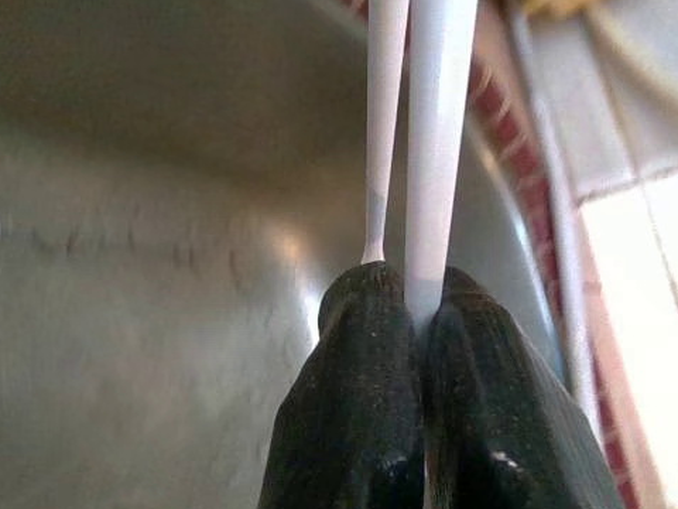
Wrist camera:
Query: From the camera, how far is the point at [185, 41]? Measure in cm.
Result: 18.1 cm
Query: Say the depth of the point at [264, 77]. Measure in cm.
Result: 21.0 cm
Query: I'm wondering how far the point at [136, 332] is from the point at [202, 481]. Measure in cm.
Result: 7.8 cm
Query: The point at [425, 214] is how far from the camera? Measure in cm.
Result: 7.6 cm
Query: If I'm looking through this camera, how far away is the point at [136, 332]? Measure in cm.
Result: 26.7 cm
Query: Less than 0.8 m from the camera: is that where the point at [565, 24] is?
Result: yes
